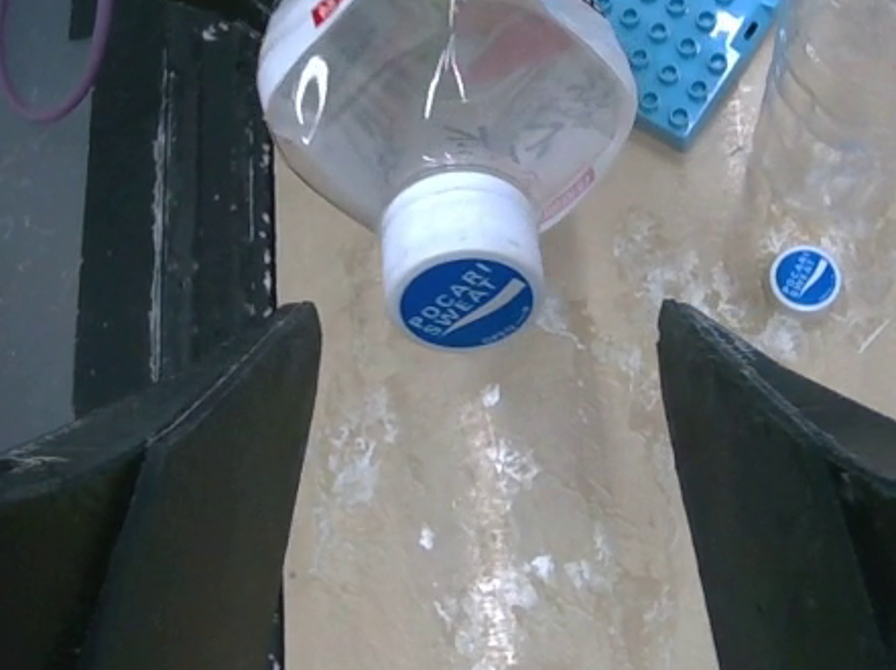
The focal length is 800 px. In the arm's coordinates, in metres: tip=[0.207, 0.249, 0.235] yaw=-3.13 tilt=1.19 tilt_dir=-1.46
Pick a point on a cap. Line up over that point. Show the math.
Cap: pixel (460, 232)
Spot straight below the gripper: (488, 321)
Error right in the image ≈ -0.001 m
Error up in the image ≈ 0.012 m
Image right, in the arm's axes = (cos(yaw), sin(yaw)) = (cos(-3.13), sin(-3.13)) = (-1.000, -0.012)
Image up, in the arm's axes = (-sin(yaw), cos(yaw)) = (0.012, -1.000)
Move = error right × image right + error up × image up = -0.001 × (-1.000, -0.012) + 0.012 × (0.012, -1.000) = (0.001, -0.012) m
Goal = tip + move = (0.207, 0.249) + (0.001, -0.012) = (0.208, 0.237) m
Distance to move = √(0.001² + (-0.012)²) = 0.012 m
Lined up before moving (within 0.02 m)? 0.012 < 0.02, so yes
